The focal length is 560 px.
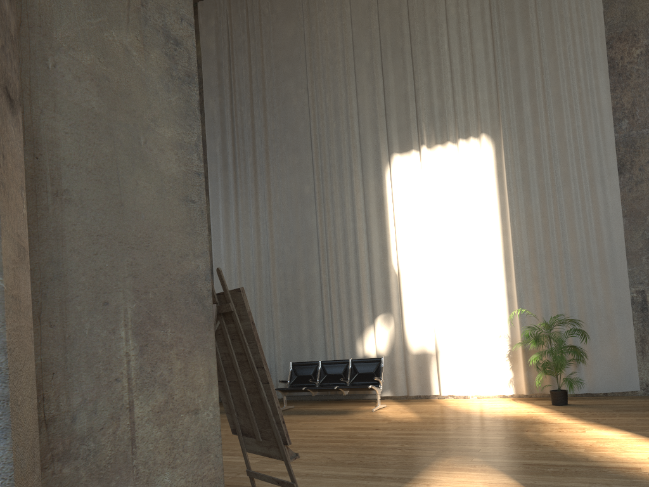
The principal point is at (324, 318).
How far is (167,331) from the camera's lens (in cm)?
258

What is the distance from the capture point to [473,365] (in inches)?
373

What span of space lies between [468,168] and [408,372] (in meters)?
3.65

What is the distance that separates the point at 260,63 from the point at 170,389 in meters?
10.4

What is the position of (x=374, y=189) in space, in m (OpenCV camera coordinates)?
(0.93, -2.37, 10.24)

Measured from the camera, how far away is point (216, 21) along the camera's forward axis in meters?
11.9

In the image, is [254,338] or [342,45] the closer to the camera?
[254,338]

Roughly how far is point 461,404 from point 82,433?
7.52 metres

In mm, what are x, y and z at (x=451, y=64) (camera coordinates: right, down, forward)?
(2182, -4357, 9564)

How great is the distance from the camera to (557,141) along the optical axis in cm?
886

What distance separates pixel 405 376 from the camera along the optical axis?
10.0 m

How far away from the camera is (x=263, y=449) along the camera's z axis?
349cm

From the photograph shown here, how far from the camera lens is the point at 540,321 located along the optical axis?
894 centimetres

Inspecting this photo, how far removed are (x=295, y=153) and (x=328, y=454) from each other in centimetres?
699

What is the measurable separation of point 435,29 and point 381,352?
573cm

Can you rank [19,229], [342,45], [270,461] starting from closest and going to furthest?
[19,229] < [270,461] < [342,45]

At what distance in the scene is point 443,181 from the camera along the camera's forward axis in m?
9.66

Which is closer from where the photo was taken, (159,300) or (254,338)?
(159,300)

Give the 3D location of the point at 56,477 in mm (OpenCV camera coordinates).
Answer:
(-970, 573, 2018)

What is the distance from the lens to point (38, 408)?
6.48ft

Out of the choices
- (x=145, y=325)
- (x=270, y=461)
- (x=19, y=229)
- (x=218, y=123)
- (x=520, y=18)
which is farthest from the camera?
(x=218, y=123)

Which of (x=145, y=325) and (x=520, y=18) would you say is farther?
(x=520, y=18)

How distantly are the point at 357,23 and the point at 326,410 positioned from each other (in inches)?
281
